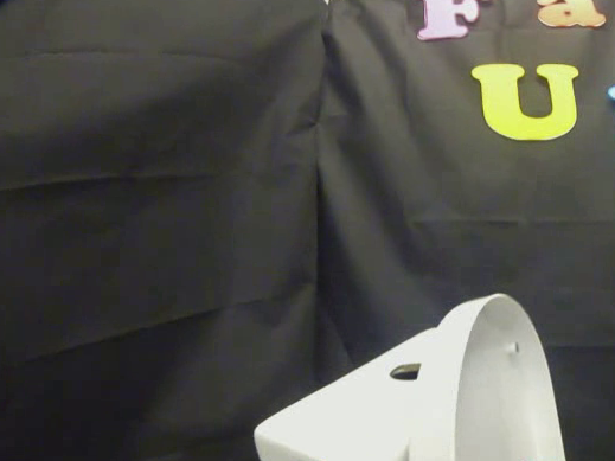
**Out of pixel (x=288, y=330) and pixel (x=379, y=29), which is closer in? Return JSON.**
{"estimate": "pixel (x=288, y=330)"}

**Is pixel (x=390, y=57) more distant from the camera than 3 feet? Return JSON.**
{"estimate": true}

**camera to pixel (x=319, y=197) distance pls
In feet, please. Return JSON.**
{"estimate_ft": 4.1}

